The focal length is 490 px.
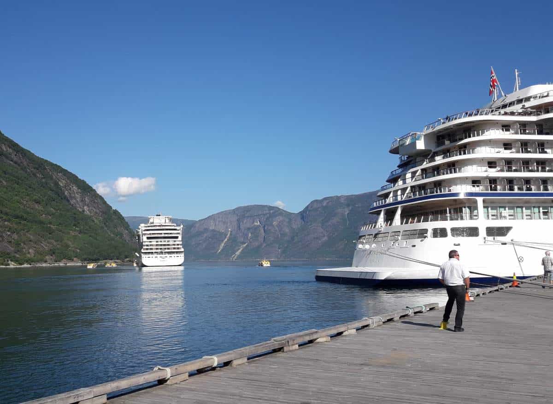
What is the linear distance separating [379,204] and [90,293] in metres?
33.7

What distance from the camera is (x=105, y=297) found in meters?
50.2

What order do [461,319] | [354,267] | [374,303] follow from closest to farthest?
1. [461,319]
2. [374,303]
3. [354,267]

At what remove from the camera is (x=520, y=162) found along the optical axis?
141 feet

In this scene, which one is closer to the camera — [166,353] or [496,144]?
[166,353]

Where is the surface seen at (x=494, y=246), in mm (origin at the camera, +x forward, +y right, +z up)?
(39000, 17457, -3595)

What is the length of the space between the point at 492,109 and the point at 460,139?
4703 millimetres

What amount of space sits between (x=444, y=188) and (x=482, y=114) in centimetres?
810

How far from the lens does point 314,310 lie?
33.4 meters

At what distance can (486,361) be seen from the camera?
1124cm

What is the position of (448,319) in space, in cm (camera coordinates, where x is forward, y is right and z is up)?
(1669, 589, -401)

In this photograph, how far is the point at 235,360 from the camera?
11094mm

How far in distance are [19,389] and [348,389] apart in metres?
11.9

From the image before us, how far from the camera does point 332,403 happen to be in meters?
8.12

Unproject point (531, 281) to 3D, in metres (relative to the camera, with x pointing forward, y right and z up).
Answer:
(33.34, 17.45, -5.44)

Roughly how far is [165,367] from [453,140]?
4281cm

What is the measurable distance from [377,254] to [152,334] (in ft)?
88.8

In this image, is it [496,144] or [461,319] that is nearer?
[461,319]

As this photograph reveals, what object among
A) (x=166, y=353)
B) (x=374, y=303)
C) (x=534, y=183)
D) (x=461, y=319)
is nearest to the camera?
(x=461, y=319)

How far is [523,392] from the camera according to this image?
8641mm

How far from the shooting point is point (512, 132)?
144 feet

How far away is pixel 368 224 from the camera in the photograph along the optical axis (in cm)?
5209
